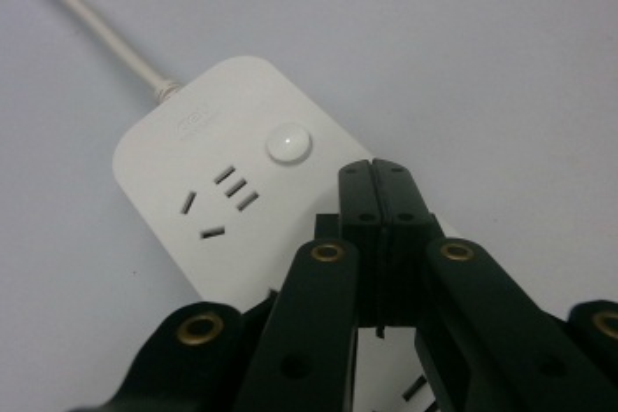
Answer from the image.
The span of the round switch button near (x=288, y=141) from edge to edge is 1.4 centimetres.
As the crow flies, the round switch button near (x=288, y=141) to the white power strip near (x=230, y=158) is 2.0 centimetres.
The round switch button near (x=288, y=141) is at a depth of 12.4 centimetres.
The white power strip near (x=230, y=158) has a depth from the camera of 12.6 centimetres.
